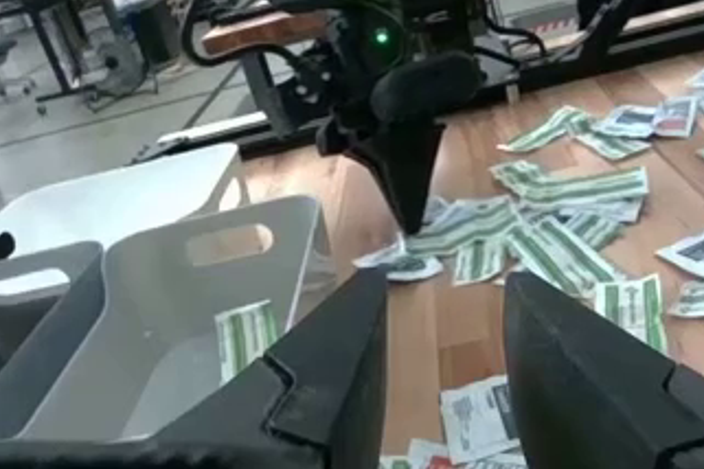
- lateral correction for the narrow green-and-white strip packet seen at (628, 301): Right.
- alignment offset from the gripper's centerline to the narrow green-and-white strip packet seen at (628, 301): 11.9 cm right; 13.4 cm down.
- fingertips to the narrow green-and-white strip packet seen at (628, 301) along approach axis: 25.0 cm.
